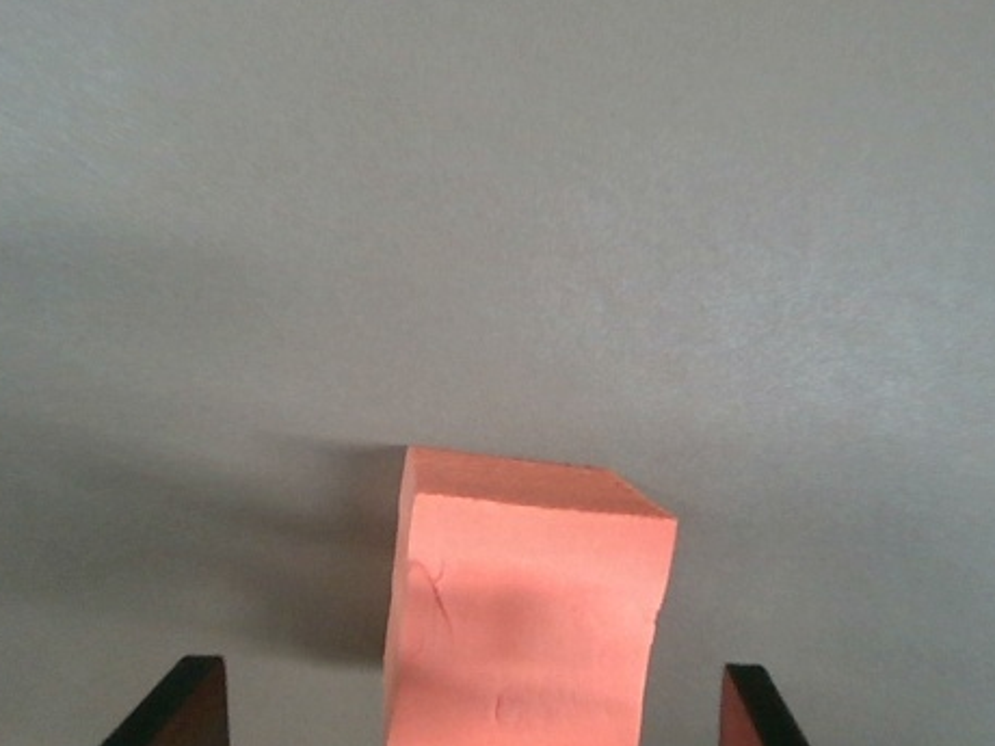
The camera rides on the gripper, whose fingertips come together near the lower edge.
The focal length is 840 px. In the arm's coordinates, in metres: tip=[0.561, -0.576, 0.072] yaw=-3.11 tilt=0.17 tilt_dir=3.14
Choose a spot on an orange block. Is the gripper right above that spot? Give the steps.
Orange block: at (526, 615)
Where the gripper would land: (468, 678)
Offset right in the picture: about 0.012 m
Offset up in the picture: about 0.014 m
Picture right, in the arm's axes = (cos(yaw), sin(yaw)) = (cos(-3.11), sin(-3.11)) = (-1.000, -0.032)
Picture up, in the arm's axes = (-sin(yaw), cos(yaw)) = (0.032, -1.000)
Move = offset right * picture right + offset up * picture up = 0.012 * (-1.000, -0.032) + 0.014 * (0.032, -1.000) = (-0.012, -0.014) m
Target = tip + move = (0.561, -0.576) + (-0.012, -0.014) = (0.549, -0.590) m
Length of the move = sqrt((-0.012)^2 + (-0.014)^2) = 0.018 m
Lined up (within 0.02 m)? 0.018 < 0.02, so yes
